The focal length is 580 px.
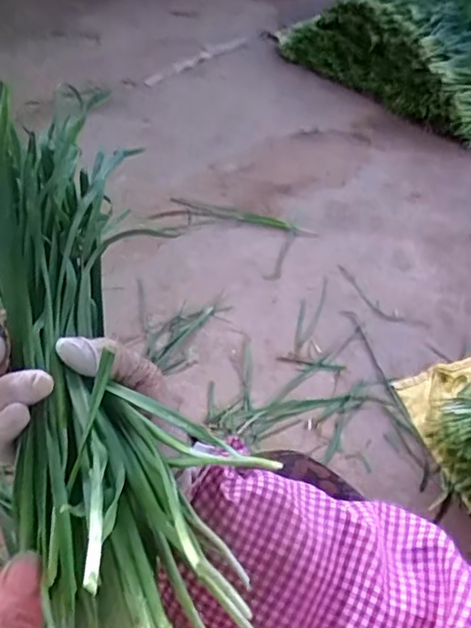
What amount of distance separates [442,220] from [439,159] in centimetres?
29.0

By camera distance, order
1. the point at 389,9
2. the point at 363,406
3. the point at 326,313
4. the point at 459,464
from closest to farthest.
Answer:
1. the point at 459,464
2. the point at 363,406
3. the point at 326,313
4. the point at 389,9

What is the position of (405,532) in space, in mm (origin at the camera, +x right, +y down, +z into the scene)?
(109, 140, 367)

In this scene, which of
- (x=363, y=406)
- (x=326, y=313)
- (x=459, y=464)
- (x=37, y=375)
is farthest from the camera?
(x=326, y=313)

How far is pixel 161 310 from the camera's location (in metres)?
1.06

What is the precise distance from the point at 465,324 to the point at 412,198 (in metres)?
0.39

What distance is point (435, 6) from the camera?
1.70 meters

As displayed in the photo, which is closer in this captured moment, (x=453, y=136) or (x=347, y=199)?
(x=347, y=199)

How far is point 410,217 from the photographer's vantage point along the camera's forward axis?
1.35m

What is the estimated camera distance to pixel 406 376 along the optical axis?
1009 mm

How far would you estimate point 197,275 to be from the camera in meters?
1.12

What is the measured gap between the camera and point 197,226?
1244 millimetres

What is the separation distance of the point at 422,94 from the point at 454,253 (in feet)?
2.02

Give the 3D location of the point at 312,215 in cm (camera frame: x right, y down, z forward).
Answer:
(16.7, -21.2, 129.5)

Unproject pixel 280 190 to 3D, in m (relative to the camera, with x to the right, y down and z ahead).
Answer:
(0.103, -0.284, 1.384)

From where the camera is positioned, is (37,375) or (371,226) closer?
(37,375)

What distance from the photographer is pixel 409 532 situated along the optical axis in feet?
1.21

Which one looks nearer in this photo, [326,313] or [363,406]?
[363,406]

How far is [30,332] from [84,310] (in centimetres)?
3.6

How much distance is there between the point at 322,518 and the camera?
1.135 ft

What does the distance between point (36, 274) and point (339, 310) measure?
2.788 ft

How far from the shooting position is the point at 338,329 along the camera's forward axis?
108.3 cm

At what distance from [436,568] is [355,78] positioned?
1655mm
